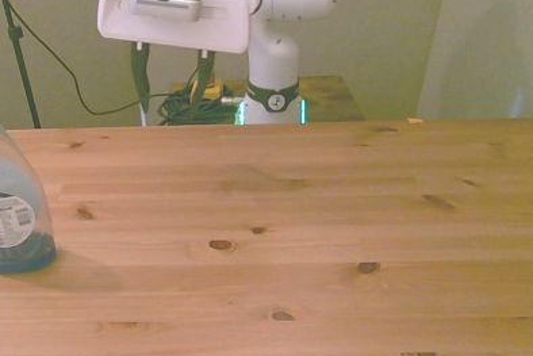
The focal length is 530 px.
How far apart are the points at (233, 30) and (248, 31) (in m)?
0.019
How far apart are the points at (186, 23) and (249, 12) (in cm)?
8.0
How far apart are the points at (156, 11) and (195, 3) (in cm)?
5.1
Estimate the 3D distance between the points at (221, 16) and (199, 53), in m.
0.055
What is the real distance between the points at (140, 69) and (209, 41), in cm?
10.4
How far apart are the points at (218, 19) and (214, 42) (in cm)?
2.9
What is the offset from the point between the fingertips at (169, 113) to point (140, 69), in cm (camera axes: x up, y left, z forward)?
5.5, 3.8, -2.8
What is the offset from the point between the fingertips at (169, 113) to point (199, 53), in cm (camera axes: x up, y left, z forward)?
7.2, -4.1, -5.2
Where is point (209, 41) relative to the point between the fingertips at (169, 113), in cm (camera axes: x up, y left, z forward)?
8.4, -5.3, -6.8
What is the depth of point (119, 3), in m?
0.675
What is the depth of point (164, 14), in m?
0.667
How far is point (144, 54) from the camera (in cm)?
70.0
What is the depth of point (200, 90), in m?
0.705
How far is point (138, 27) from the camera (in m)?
0.680
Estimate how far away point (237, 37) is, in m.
0.661
